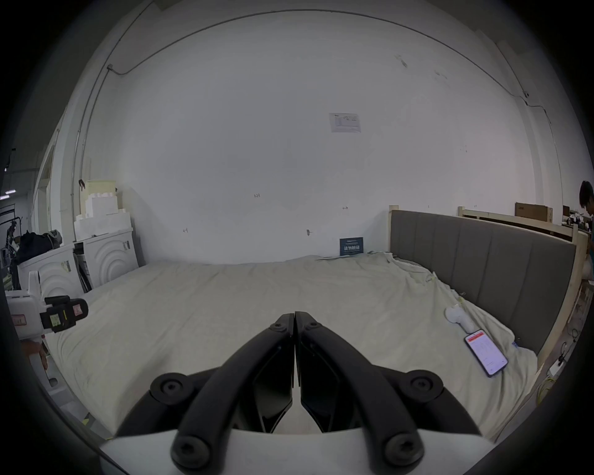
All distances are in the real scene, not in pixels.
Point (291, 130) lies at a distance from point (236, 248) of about 95.7 cm.
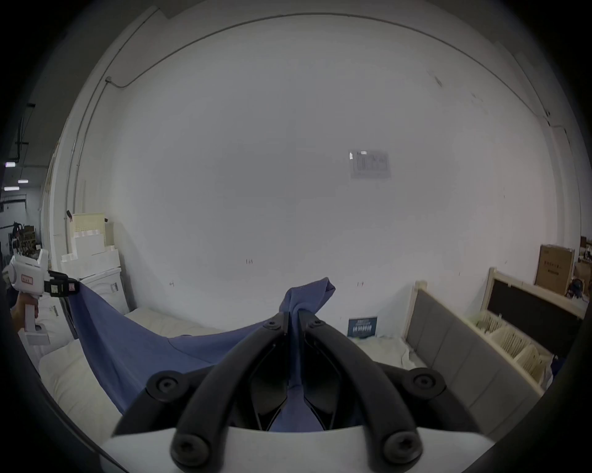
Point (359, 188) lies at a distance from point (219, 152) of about 83.1 cm.
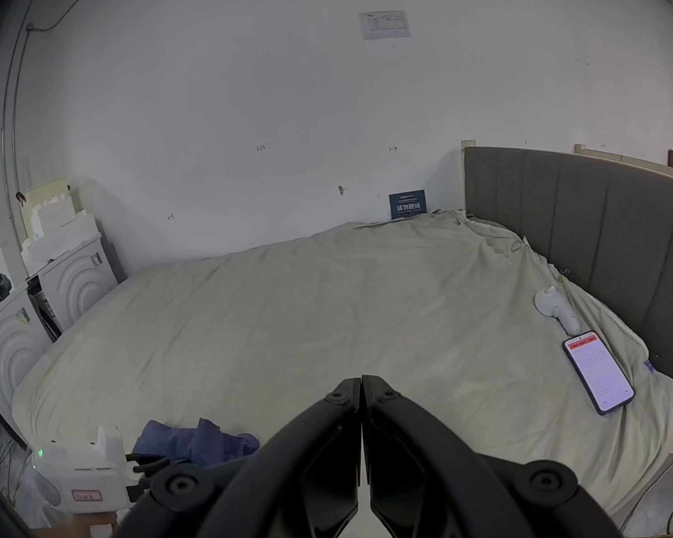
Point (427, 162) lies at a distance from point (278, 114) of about 74.5 cm.
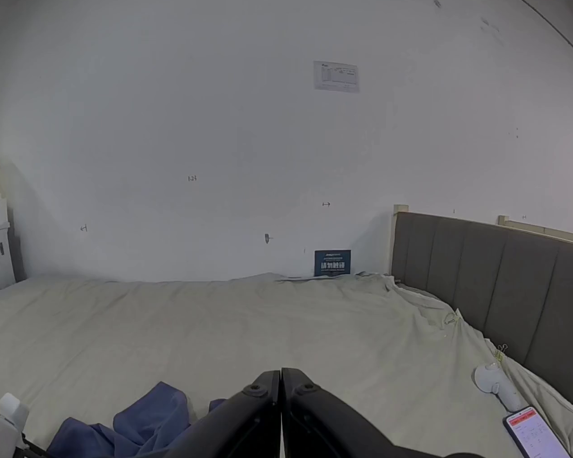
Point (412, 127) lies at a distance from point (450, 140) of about 25.4 cm.
